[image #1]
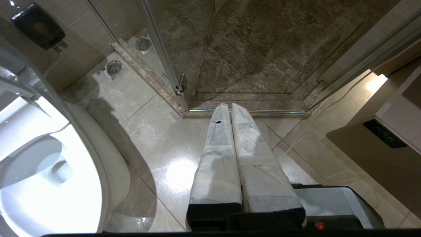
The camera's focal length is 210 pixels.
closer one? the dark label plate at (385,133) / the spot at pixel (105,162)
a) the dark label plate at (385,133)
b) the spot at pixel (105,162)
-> a
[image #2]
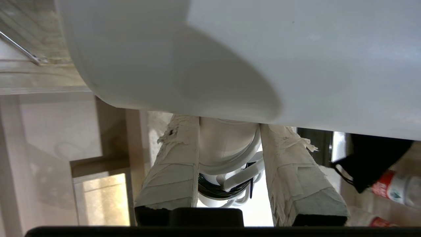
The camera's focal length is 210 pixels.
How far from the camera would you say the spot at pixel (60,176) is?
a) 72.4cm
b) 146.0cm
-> a
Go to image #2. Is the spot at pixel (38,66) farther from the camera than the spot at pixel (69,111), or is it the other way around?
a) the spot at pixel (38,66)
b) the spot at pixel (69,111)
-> a
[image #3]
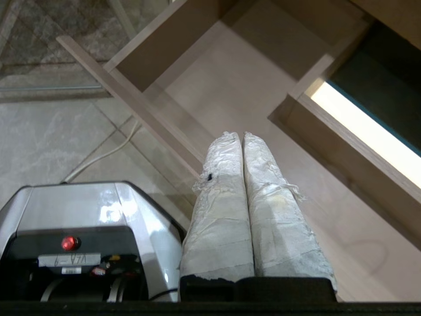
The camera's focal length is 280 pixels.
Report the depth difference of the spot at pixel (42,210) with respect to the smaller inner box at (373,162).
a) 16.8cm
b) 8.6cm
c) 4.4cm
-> a
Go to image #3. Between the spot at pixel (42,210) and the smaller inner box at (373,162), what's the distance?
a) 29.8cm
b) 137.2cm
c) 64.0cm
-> c
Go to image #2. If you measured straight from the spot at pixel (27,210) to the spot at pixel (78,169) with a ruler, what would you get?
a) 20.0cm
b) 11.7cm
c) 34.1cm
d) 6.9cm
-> a
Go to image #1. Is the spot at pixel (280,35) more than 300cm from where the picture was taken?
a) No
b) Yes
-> a
